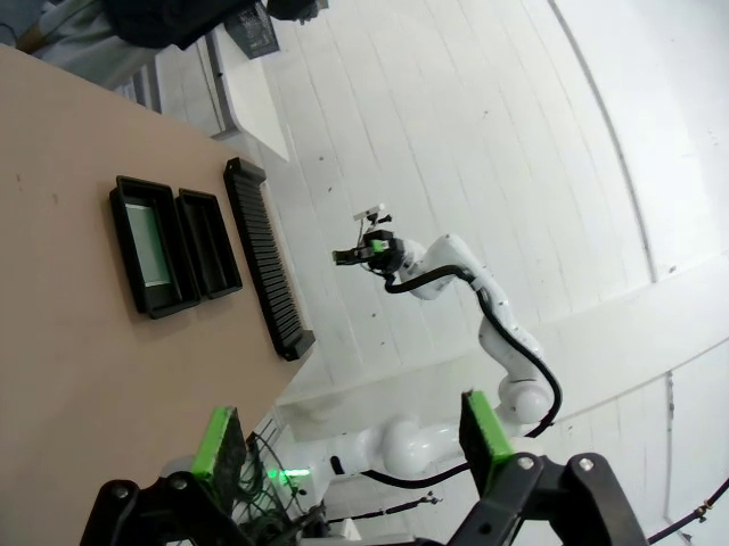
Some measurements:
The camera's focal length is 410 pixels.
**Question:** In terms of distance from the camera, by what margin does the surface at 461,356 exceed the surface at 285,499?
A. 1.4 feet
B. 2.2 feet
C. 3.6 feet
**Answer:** C

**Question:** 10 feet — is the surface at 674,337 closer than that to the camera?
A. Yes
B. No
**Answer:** A

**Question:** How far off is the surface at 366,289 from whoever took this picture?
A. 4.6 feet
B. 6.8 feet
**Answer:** B

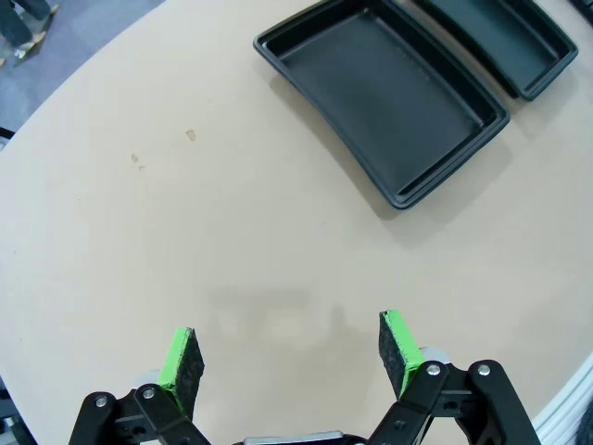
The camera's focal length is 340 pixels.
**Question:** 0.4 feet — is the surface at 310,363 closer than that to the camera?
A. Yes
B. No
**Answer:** B

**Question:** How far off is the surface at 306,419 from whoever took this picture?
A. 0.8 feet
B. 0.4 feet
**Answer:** A

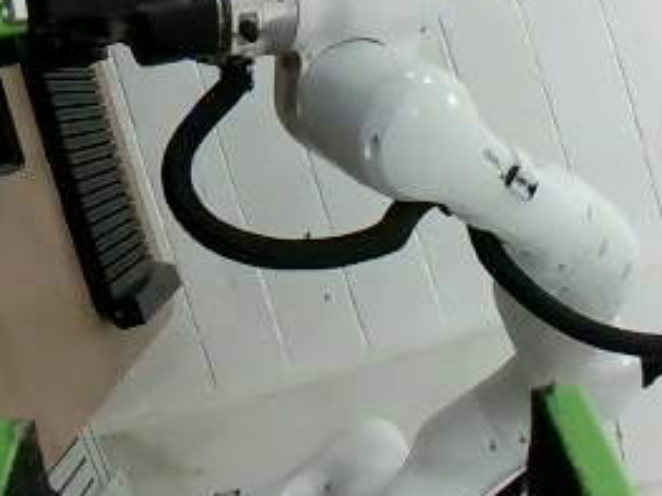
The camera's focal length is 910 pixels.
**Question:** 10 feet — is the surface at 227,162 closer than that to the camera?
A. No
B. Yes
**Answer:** B

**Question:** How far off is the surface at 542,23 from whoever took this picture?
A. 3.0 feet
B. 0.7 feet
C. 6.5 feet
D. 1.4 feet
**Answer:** C

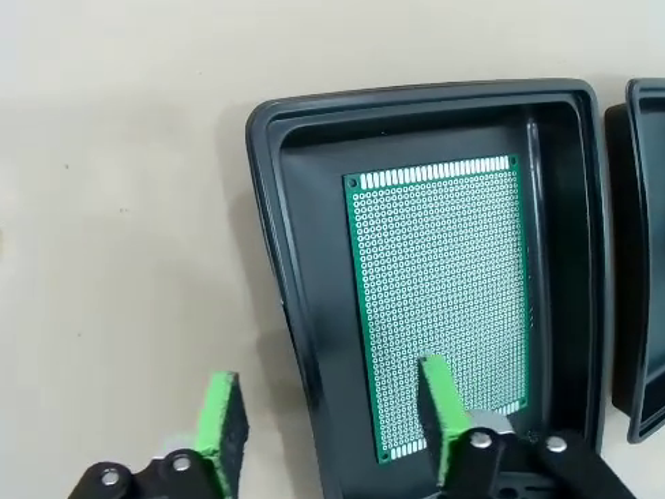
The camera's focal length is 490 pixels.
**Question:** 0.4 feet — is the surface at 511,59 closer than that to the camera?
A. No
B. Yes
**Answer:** A

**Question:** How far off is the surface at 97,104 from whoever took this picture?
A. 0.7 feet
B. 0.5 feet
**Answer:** B

